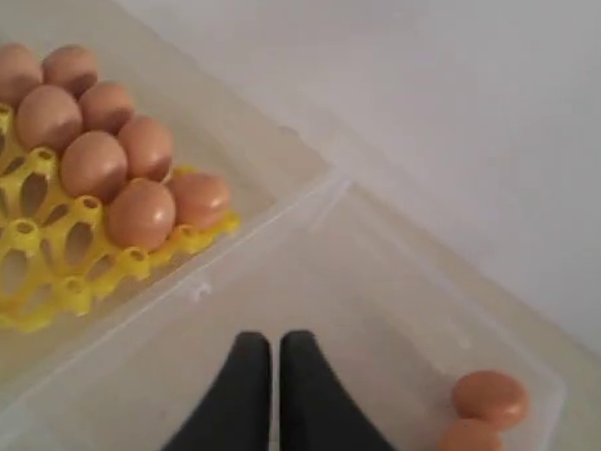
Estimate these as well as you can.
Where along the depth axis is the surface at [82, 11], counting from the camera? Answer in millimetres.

676 mm

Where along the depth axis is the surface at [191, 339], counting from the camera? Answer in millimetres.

443 mm

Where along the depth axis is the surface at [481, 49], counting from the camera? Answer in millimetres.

546 mm

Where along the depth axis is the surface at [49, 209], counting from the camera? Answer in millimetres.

427 mm

